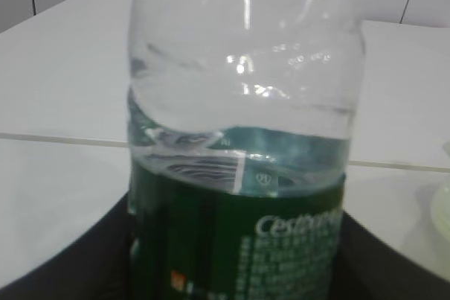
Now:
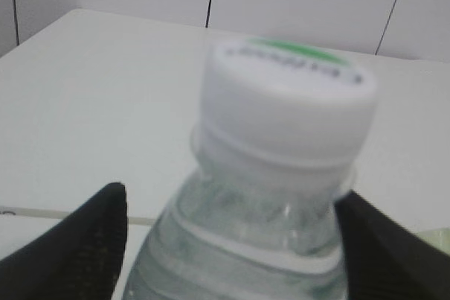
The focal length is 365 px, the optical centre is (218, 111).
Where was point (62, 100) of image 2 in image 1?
[81, 55]
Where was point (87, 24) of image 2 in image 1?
out of view
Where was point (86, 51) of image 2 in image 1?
[103, 19]
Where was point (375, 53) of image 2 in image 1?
[400, 22]
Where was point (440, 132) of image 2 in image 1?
out of view
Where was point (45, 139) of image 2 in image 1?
[66, 85]
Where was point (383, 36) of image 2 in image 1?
[406, 4]
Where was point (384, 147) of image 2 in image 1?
[420, 95]
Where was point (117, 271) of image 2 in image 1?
on the gripper
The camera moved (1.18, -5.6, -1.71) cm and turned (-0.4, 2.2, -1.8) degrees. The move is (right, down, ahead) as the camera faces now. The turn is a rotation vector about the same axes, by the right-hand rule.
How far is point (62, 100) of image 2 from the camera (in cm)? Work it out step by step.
In image 1: (81, 55)
Lens distortion: small
With the camera's turn undone = (81, 55) rotated by (0.4, -2.2, 1.8) degrees = (67, 47)
Parallax in y = 47 - 100 = -53 px
Pixels from centre = 47 - 111 = -64 px
Depth = (focal length · move down - pixels from centre · move ahead) / parallax = (365 · (-5.6) - (-64) · (-1.71)) / (-53) = (-2044 - 109.44) / (-53) = -2153.44 / (-53) = 40.6 cm
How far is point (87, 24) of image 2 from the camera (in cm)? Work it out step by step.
In image 1: out of view, so can't triangulate
Estimated depth ≈ 68.2 cm
